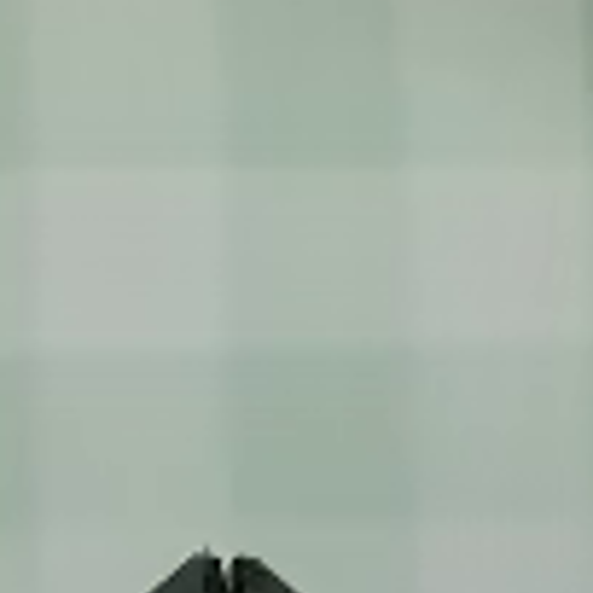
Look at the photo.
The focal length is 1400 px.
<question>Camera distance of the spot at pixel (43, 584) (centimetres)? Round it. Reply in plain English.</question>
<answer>Approximately 28 cm.</answer>
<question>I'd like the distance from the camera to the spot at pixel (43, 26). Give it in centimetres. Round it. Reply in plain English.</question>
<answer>Depth: 29 cm.</answer>
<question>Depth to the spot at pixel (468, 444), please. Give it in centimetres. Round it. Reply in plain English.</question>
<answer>Close to 29 cm.</answer>
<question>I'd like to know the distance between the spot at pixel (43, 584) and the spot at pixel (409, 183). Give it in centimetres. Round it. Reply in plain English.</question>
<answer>Around 11 cm, point to point.</answer>
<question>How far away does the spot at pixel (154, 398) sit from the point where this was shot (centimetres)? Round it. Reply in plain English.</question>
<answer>It's about 29 cm away.</answer>
